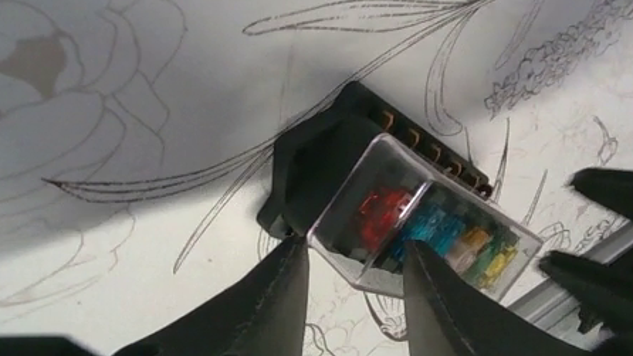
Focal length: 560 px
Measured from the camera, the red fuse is 150 millimetres away.
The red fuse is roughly 10 millimetres across.
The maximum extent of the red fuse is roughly 16 millimetres.
